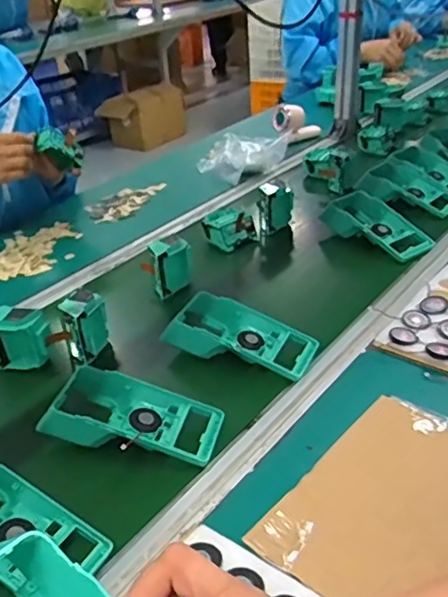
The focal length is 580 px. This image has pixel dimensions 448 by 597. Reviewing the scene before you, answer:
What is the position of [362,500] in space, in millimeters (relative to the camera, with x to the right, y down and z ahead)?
(131, 191, 530)

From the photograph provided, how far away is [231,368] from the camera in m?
0.75

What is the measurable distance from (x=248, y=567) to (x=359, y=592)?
0.10 metres

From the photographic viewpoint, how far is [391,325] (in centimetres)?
76.6

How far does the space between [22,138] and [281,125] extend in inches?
29.11

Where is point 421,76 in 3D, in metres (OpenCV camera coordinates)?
(0.711, -0.785, 2.242)

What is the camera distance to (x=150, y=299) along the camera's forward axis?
3.018 feet

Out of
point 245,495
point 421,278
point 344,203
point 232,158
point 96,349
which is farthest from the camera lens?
point 232,158

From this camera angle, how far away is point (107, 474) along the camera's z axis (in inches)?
23.46

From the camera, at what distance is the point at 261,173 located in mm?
1375

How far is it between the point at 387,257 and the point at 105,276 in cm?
46.6

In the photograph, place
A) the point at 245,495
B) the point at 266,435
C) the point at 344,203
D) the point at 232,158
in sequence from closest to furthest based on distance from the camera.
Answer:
the point at 245,495 → the point at 266,435 → the point at 344,203 → the point at 232,158

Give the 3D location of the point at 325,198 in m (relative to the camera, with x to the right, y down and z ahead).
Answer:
(0.212, -0.201, 1.258)

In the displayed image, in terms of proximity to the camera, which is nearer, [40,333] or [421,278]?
[40,333]

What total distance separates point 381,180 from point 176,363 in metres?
0.64

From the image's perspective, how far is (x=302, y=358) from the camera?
72.4cm

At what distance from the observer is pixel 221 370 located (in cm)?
74.9

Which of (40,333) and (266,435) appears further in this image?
(40,333)

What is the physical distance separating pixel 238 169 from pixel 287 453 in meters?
0.86

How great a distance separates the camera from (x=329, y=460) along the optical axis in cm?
56.3

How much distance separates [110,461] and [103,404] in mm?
85

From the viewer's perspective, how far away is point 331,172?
1.28 meters
